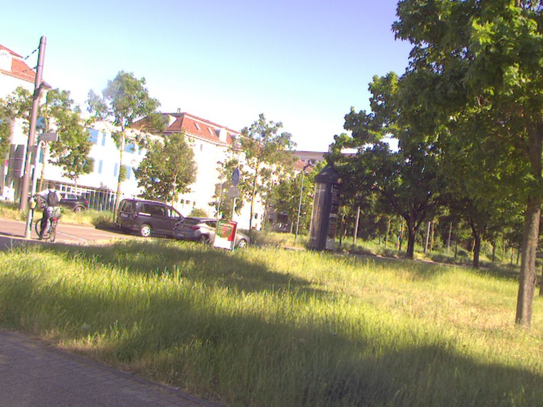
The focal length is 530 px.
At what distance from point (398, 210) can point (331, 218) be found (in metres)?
4.55

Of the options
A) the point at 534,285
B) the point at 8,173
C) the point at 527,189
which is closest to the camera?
the point at 527,189

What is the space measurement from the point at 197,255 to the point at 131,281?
593 centimetres

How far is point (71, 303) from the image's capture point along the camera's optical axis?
20.9ft

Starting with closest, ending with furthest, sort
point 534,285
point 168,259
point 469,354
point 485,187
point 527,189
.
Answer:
point 469,354
point 527,189
point 534,285
point 485,187
point 168,259

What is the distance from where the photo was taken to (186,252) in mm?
13909

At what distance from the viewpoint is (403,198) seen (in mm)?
27274

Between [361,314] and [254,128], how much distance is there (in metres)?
31.2

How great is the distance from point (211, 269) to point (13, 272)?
512 centimetres

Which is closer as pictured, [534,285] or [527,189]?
[527,189]

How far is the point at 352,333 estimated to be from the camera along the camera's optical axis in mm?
6127

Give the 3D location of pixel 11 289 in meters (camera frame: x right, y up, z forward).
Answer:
(-3.00, -0.98, 6.45)

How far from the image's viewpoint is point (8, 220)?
25.9m

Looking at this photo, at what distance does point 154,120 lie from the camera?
31883mm

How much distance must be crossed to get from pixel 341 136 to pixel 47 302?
2400 centimetres

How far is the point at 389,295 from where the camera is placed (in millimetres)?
12703

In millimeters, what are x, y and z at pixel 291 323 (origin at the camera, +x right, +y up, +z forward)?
(226, -1304, 5870)

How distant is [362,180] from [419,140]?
19.7 m

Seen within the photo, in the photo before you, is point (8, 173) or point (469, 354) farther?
point (8, 173)

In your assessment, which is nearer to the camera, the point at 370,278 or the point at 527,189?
the point at 527,189

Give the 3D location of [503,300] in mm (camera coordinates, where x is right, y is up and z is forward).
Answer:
(6454, -2578, 13839)

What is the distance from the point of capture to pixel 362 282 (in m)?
14.4

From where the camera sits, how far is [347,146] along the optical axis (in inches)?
1158
